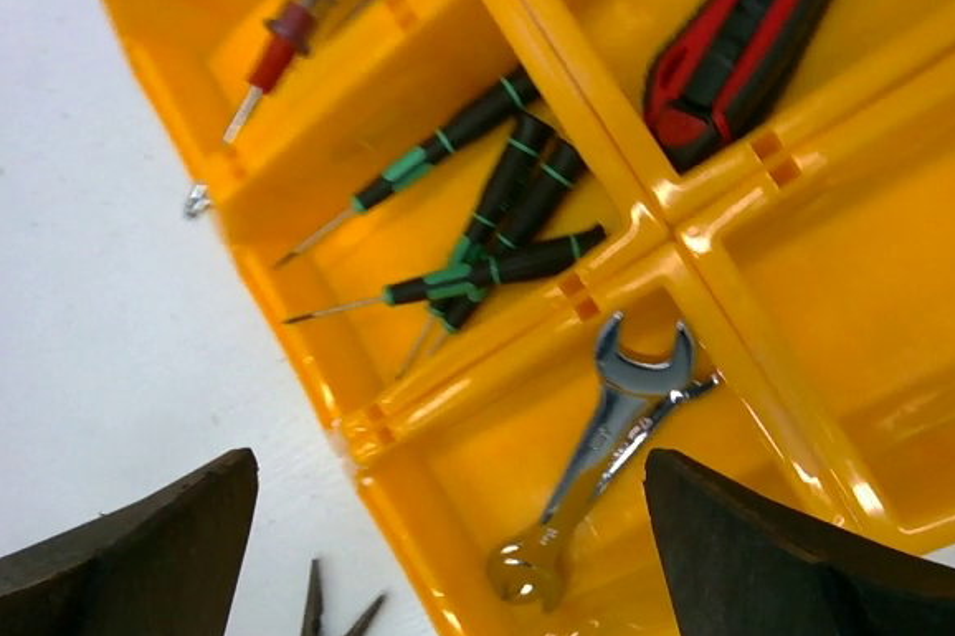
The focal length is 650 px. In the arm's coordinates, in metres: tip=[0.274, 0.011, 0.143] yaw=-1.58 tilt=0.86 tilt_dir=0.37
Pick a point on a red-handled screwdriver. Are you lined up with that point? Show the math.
Red-handled screwdriver: pixel (286, 32)
Going straight down, the gripper lands at: (588, 401)
Gap right in the image: about -0.128 m
Gap up in the image: about 0.169 m
Image right, in the arm's axes = (cos(yaw), sin(yaw)) = (cos(-1.58), sin(-1.58)) = (-0.009, -1.000)
Image up, in the arm's axes = (-sin(yaw), cos(yaw)) = (1.000, -0.009)
Move = gap right * image right + gap up * image up = -0.128 * (-0.009, -1.000) + 0.169 * (1.000, -0.009) = (0.170, 0.126) m
Target = tip + move = (0.274, 0.011) + (0.170, 0.126) = (0.444, 0.137) m
Length of the move = sqrt(0.170^2 + 0.126^2) = 0.212 m
Lined up (within 0.02 m)? 0.212 >= 0.02, so no
